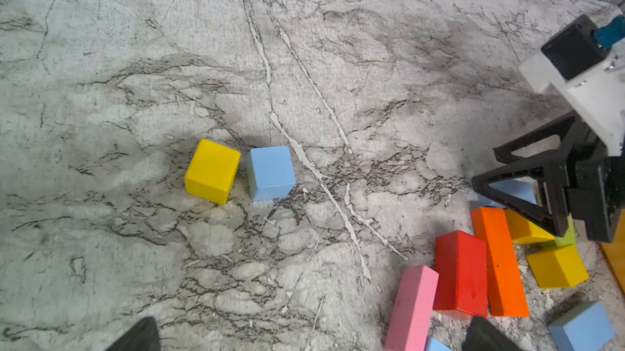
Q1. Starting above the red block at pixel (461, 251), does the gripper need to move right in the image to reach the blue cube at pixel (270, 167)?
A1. no

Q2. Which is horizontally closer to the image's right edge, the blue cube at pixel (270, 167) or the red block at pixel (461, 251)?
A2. the red block

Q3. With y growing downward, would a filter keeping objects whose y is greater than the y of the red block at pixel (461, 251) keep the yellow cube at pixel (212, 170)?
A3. no

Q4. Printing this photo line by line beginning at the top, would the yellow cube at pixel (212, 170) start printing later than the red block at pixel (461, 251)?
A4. no

